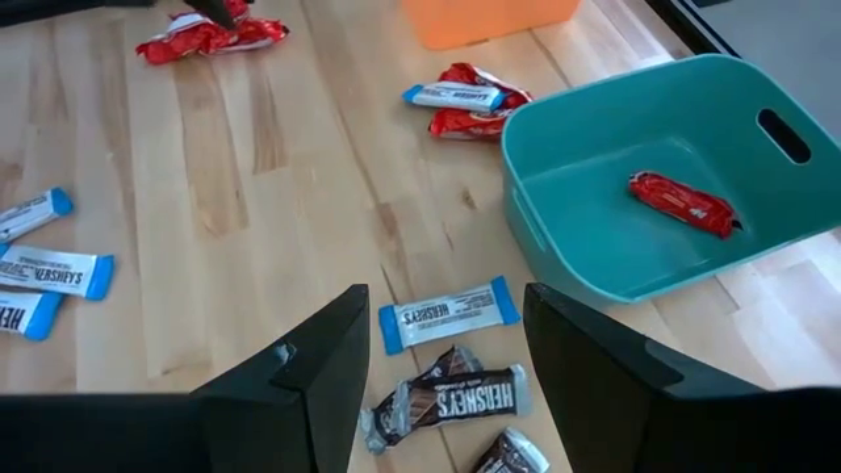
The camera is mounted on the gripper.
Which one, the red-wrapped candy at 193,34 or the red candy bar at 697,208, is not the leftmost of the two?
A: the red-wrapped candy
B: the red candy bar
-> B
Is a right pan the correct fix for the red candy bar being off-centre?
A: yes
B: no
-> A
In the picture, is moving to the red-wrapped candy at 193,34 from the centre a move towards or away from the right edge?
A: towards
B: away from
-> B
